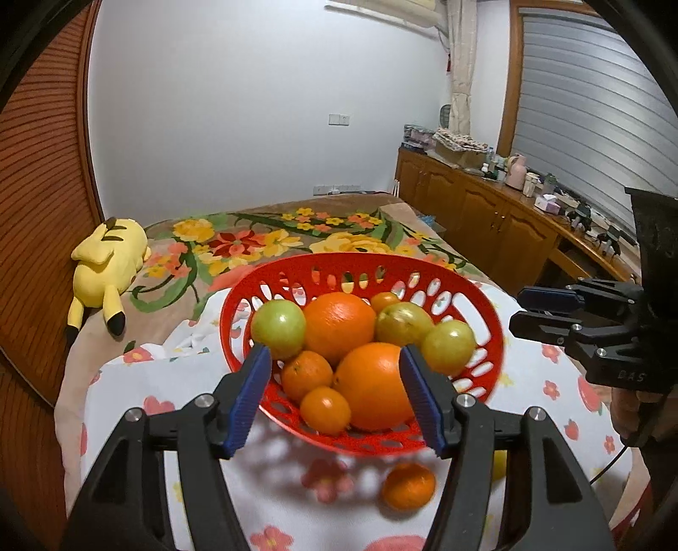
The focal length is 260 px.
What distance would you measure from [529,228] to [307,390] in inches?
56.73

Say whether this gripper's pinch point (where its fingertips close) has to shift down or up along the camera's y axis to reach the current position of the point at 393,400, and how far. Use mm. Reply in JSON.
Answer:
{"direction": "down", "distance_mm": 56}

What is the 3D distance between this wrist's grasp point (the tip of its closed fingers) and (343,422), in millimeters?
80

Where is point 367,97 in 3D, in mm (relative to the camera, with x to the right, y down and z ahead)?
(236, -1436, 1658)

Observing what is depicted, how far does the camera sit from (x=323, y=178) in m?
1.992

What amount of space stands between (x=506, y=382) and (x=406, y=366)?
10.35 inches

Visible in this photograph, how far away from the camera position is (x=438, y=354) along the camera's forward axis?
205 millimetres

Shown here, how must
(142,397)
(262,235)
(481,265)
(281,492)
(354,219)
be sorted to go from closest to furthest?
(281,492), (142,397), (262,235), (354,219), (481,265)

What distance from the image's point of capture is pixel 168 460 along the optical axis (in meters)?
0.163

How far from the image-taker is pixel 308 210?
1257mm

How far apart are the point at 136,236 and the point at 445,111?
7.861 feet

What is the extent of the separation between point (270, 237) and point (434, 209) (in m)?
1.314

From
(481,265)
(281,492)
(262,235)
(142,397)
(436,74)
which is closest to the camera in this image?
(281,492)

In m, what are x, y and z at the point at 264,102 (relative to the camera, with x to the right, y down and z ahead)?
(-0.506, -1.245, 1.452)

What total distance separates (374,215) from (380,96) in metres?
1.212

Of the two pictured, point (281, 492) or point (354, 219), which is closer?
point (281, 492)

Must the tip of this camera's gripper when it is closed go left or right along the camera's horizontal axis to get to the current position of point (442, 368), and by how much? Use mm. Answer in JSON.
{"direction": "right", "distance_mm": 91}

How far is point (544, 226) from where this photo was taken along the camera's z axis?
1008mm

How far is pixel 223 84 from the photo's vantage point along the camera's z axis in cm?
125.0

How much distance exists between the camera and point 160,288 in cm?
70.7

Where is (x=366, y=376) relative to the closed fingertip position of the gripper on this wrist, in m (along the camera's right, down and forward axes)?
(0.022, 0.037, 0.057)

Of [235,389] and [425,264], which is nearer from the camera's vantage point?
[235,389]

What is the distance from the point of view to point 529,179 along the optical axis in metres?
1.220

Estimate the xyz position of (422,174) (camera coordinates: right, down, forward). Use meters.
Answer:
(0.668, -0.836, 1.845)

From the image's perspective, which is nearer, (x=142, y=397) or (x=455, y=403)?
(x=455, y=403)

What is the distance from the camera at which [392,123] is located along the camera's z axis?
1.870 m

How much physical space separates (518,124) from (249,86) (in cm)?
193.5
